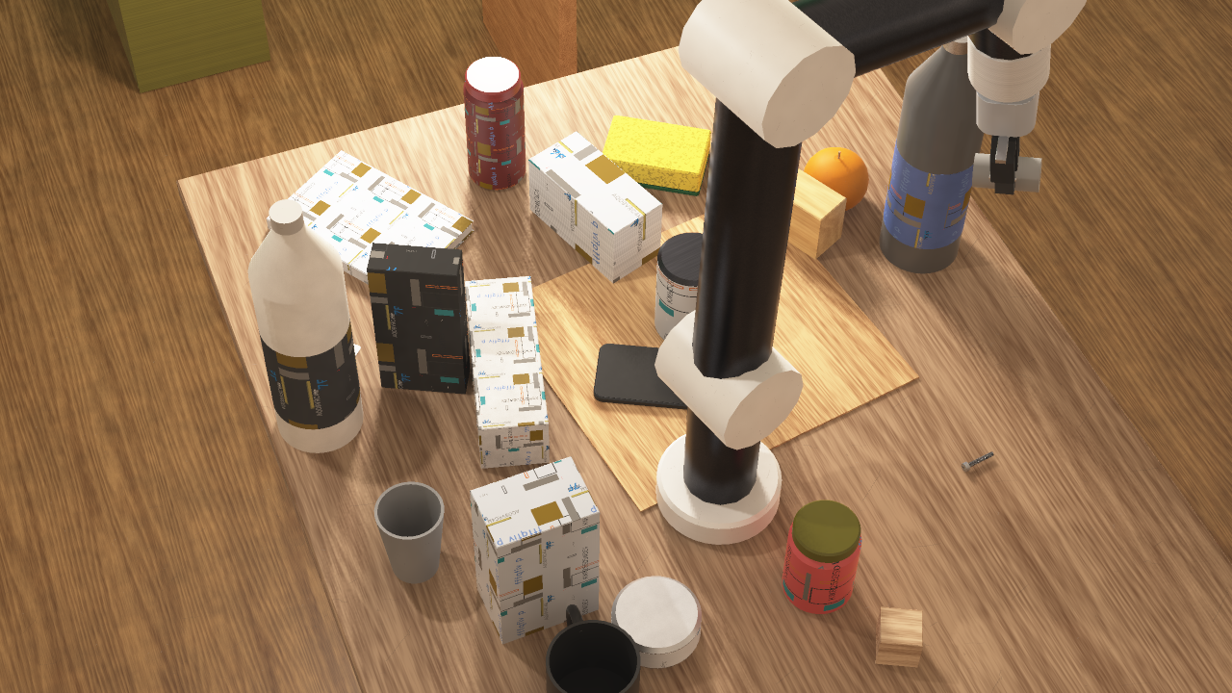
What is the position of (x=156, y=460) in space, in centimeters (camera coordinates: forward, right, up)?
(313.5, -72.5, -18.0)

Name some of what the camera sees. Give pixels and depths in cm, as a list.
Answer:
- mug (592, 657): 184.5 cm
- cup (411, 529): 192.7 cm

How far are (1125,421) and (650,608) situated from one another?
1.826 feet

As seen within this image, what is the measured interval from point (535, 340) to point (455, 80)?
1.752 metres

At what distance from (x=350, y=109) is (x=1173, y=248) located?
1490mm

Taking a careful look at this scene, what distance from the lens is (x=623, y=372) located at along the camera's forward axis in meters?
2.072

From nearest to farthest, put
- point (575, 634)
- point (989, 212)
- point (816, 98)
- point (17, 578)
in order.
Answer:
point (816, 98)
point (575, 634)
point (17, 578)
point (989, 212)

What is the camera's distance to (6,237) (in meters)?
3.430

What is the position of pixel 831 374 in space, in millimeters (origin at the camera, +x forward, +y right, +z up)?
(2084, 226, -30)

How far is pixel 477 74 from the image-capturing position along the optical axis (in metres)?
2.149

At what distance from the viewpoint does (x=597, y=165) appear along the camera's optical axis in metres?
2.161

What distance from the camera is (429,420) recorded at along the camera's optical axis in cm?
204.3

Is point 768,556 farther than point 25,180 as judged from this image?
No

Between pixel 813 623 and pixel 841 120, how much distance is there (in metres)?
0.687

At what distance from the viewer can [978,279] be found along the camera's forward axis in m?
2.175

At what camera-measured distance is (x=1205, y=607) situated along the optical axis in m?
1.913

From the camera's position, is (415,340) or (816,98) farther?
(415,340)

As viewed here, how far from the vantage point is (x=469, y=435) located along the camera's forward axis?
203.2cm
